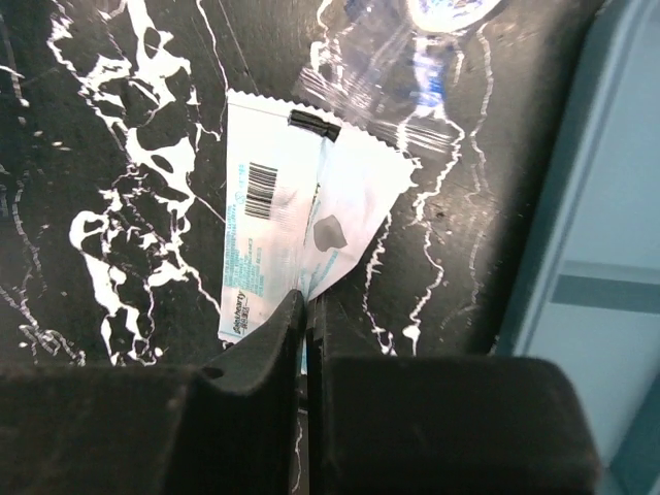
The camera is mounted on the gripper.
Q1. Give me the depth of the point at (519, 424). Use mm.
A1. 31 mm

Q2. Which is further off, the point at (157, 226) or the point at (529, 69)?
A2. the point at (157, 226)

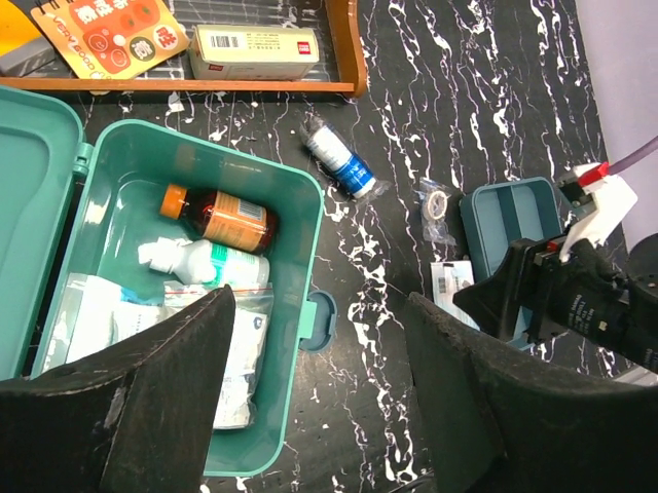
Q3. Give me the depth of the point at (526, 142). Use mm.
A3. 591 mm

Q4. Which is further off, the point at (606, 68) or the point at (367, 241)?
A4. the point at (606, 68)

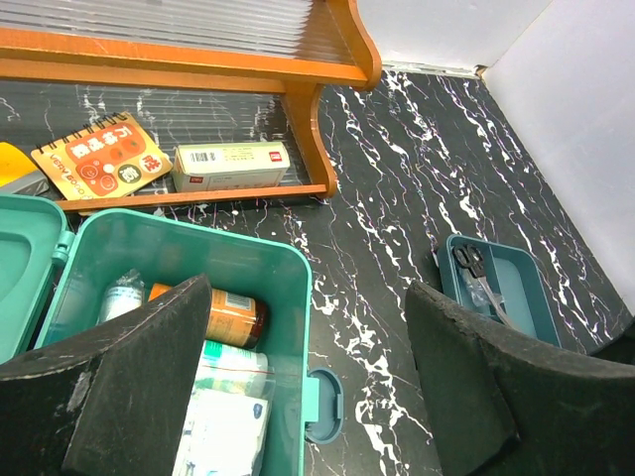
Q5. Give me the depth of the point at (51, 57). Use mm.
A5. 256 mm

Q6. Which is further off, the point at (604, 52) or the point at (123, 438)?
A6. the point at (604, 52)

